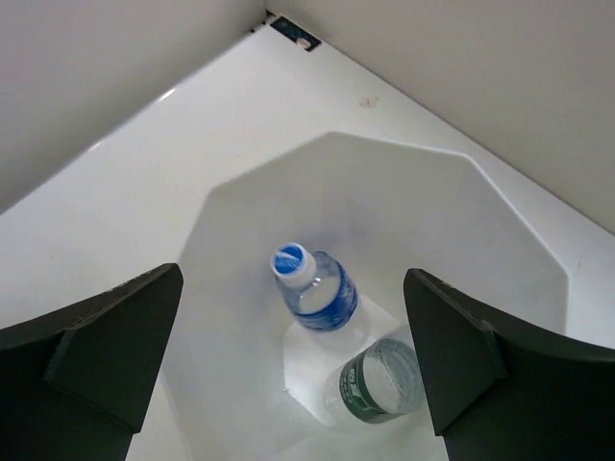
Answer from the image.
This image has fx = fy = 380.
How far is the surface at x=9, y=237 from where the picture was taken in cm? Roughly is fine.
I'd say 57 centimetres.
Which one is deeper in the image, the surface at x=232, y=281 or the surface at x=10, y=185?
The surface at x=10, y=185, it's more distant.
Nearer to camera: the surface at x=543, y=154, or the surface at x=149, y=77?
The surface at x=543, y=154 is closest.
